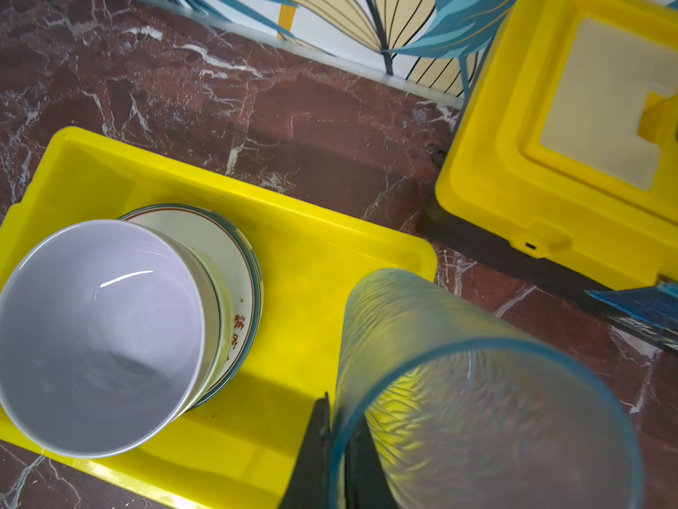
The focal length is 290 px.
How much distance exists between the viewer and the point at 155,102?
37.0 cm

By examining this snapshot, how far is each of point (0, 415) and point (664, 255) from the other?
0.484 m

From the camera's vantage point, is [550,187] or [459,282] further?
[459,282]

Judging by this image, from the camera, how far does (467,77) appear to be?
364 mm

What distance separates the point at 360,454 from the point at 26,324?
0.281 metres

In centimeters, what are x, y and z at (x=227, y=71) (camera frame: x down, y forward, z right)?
(-22.9, 37.7, -14.9)

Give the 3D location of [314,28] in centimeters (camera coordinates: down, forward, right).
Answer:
(-28.1, 37.3, -3.3)

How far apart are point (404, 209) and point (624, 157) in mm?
201

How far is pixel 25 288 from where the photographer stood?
0.687 feet

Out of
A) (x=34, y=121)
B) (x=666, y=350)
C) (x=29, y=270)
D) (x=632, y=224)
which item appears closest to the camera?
(x=632, y=224)

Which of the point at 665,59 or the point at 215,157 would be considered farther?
the point at 215,157

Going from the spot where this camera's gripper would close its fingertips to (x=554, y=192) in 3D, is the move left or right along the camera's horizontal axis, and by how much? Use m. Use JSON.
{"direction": "right", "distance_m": 0.128}

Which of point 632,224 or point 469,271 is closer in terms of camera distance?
point 632,224

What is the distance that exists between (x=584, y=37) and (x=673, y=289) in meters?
0.160

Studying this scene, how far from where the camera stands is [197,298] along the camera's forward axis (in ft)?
0.661

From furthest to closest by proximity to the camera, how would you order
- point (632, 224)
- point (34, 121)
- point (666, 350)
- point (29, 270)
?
point (34, 121) → point (666, 350) → point (29, 270) → point (632, 224)

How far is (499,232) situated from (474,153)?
57mm

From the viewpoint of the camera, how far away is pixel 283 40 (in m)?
0.399

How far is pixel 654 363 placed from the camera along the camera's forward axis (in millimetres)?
330

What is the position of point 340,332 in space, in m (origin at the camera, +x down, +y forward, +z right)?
(0.082, 0.326, 0.001)

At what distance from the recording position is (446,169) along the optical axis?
202 millimetres

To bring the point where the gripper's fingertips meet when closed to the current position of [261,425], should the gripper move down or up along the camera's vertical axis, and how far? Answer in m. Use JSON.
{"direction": "down", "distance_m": 0.124}

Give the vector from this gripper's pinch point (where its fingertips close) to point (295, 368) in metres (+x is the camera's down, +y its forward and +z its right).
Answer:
(0.070, 0.225, -0.046)

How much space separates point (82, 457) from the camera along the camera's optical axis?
19.4cm

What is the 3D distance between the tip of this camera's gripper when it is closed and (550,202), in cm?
17.2

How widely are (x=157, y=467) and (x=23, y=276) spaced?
0.560ft

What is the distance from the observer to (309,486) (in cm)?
6.2
